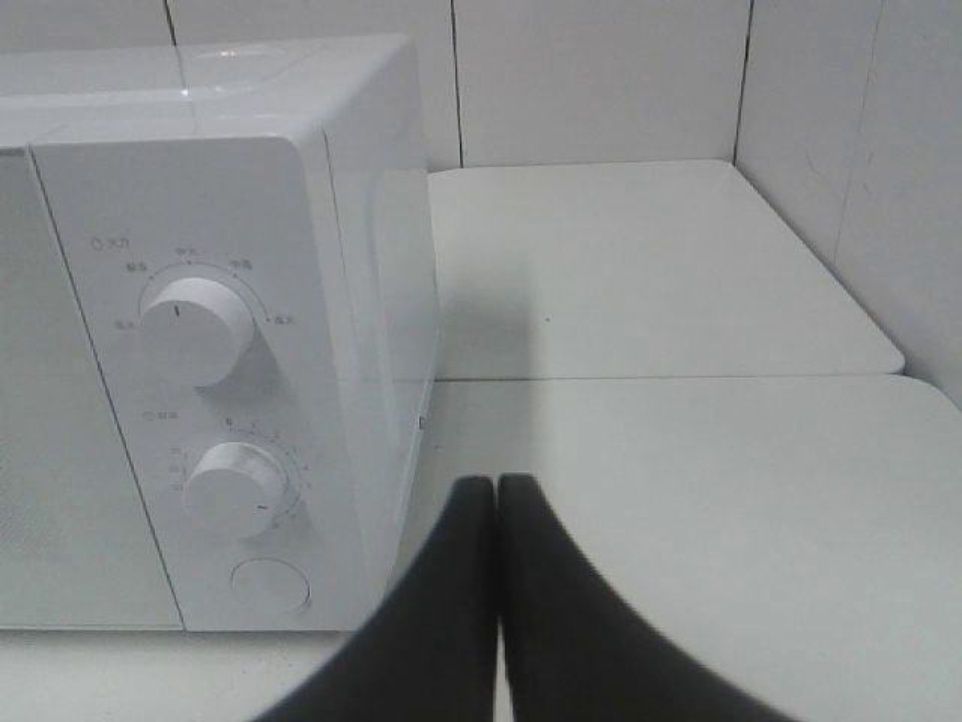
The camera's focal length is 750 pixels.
Tell me the width of the round button at (199, 324) in the real world. Answer in mm. Answer: 29
How far is the microwave at (218, 294) away from the round button at (199, 324)? Answer in mm. Answer: 10
Where along the depth axis is the round button at (199, 324), counting from the camera? Answer in mm. Answer: 220
